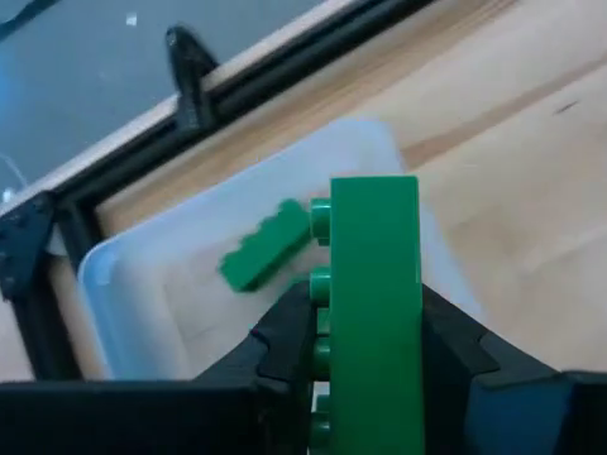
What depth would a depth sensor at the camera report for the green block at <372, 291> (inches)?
It's roughly 3.4 in from the lens.

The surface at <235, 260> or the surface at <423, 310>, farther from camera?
The surface at <235, 260>, by depth.

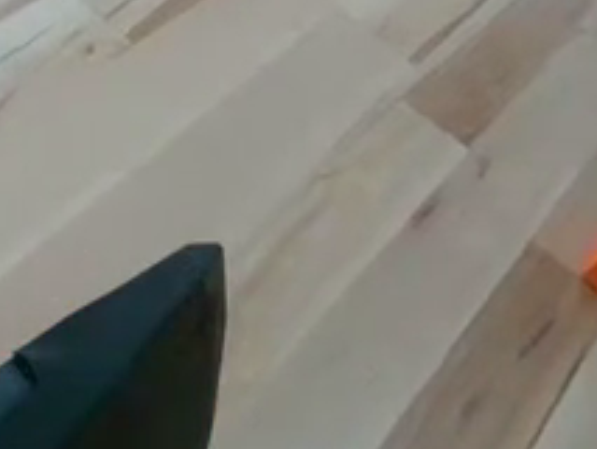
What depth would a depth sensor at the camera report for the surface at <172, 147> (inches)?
It's roughly 14.3 in from the lens.

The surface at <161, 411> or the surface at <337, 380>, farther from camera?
The surface at <337, 380>, by depth.

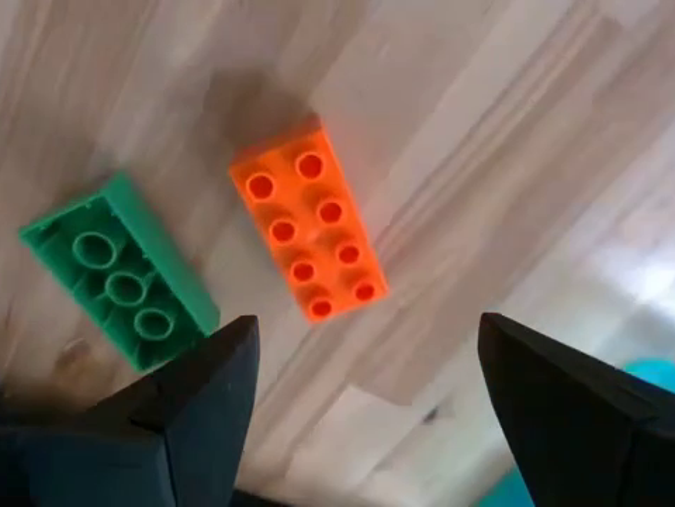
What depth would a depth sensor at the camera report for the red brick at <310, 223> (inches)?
It's roughly 5.6 in from the lens.

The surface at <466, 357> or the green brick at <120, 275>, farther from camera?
The surface at <466, 357>, by depth.

